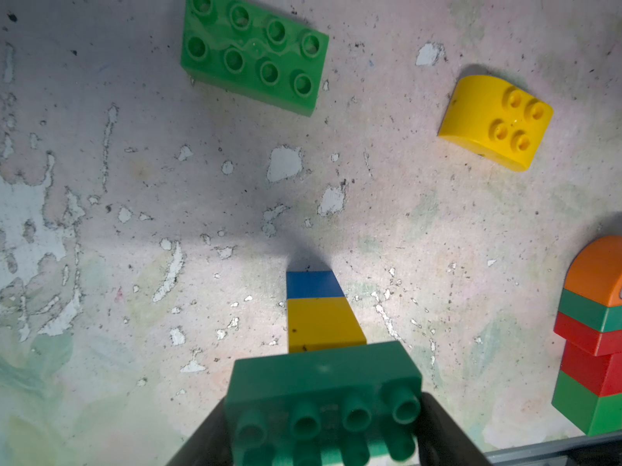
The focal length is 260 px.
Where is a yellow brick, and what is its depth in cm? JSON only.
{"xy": [496, 120], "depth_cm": 14.6}
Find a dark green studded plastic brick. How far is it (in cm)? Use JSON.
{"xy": [250, 52], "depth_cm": 12.3}
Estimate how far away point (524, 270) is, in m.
0.199
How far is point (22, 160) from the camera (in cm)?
13.5
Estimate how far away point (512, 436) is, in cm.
25.1
